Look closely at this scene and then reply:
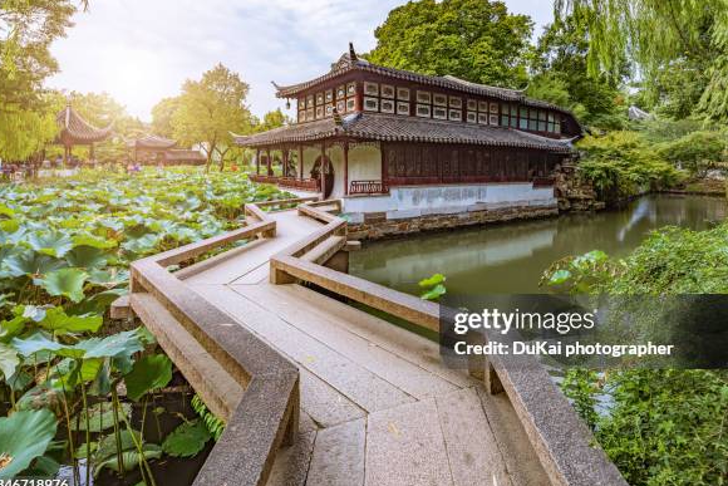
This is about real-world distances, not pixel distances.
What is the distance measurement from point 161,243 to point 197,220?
4.46 feet

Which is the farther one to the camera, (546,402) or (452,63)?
(452,63)

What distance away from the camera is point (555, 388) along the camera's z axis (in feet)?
5.66

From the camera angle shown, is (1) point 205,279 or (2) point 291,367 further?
(1) point 205,279

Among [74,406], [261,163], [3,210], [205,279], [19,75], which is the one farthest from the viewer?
[261,163]

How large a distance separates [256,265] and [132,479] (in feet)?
8.85

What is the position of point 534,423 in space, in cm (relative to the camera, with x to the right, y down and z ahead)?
(57, 61, 149)

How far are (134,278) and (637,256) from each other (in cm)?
496

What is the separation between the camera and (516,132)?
21.0 meters

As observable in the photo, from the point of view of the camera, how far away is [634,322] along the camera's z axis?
3.38 m

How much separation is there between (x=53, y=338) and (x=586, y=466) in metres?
2.96

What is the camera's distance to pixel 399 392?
224cm

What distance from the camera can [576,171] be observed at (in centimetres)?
2205

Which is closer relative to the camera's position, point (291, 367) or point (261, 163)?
point (291, 367)

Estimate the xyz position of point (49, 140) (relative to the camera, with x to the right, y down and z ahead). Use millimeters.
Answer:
(-12879, -4217, 18453)

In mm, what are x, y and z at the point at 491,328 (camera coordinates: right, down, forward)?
(652, 437, 2263)

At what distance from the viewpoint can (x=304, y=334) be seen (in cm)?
307

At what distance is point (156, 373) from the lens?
2353mm

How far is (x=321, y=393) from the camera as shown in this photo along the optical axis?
2.23m

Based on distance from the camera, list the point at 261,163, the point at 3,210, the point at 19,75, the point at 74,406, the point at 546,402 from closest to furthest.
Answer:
1. the point at 546,402
2. the point at 74,406
3. the point at 3,210
4. the point at 19,75
5. the point at 261,163

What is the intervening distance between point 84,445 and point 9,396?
40.1 inches

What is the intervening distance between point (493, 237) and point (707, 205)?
14.6 meters

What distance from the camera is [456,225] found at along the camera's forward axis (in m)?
16.8
